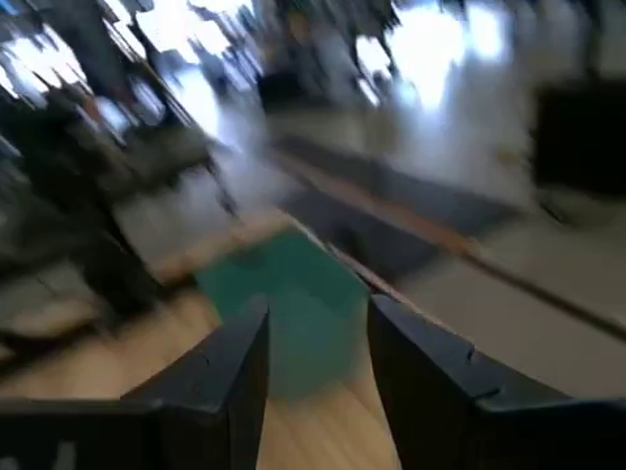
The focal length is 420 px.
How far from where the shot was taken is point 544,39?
180.34 inches

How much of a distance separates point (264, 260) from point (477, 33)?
5.095 meters

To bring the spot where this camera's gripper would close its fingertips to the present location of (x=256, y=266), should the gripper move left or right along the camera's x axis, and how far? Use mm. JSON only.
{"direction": "left", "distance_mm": 104}

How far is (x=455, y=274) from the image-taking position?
209.2 cm

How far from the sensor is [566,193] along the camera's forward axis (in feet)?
8.320

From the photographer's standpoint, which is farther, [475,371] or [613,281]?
[613,281]

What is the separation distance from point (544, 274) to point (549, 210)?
58.2cm

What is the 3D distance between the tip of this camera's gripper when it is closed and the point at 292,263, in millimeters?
571

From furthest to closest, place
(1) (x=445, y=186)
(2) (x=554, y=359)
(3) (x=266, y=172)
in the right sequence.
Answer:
(3) (x=266, y=172)
(1) (x=445, y=186)
(2) (x=554, y=359)

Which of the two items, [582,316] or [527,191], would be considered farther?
[527,191]

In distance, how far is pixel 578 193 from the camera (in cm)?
251.5

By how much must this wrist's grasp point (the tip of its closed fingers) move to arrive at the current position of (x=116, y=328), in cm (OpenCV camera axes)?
(-35.9, 15.0, 62.6)

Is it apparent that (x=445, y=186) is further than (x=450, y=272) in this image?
Yes

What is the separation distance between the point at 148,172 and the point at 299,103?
4.426 metres

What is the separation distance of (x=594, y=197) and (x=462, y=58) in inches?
130.20

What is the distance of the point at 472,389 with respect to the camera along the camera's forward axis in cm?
6.3

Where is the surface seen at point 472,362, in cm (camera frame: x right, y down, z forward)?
(2.6, 2.1, 7.2)

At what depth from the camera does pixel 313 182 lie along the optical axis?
3.265m

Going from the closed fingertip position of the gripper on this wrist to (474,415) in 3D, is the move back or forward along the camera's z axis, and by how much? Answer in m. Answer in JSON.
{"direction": "back", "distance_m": 0.048}

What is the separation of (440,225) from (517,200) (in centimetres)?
49.9

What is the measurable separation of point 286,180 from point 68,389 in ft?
9.290

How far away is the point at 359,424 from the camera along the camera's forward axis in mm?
503

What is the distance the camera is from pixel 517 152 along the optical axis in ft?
10.151

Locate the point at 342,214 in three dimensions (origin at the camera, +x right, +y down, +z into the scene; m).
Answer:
(0.185, -0.132, 2.778)

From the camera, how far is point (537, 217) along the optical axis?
239.1 centimetres

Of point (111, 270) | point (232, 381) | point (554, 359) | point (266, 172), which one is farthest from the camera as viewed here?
point (266, 172)

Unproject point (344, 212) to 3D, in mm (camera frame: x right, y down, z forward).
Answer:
(203, -150, 2790)
